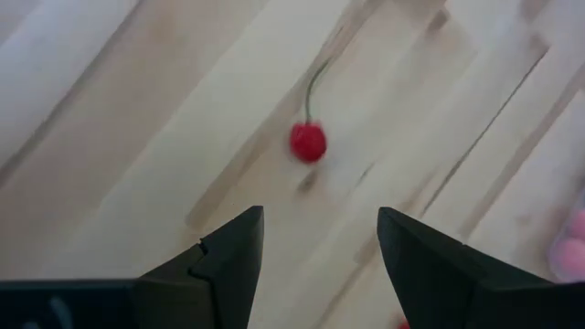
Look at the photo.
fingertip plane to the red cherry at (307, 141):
82 millimetres
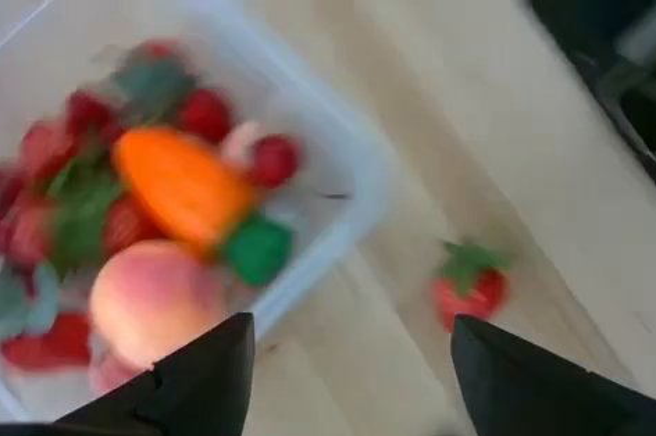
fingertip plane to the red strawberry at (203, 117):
121 millimetres
